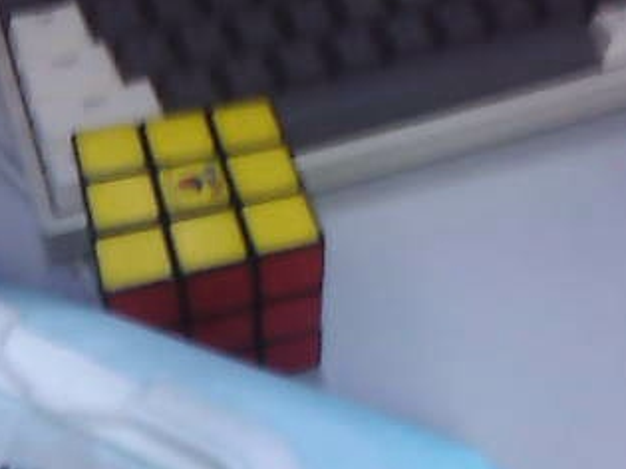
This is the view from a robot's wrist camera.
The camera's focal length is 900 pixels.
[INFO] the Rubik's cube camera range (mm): 227
